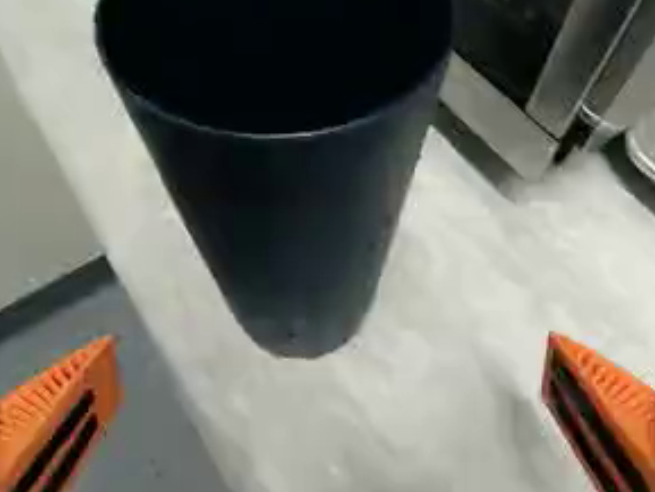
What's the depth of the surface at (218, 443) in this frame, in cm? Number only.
23.8
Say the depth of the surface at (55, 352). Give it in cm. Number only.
101.8
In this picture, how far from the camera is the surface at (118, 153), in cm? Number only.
31.4
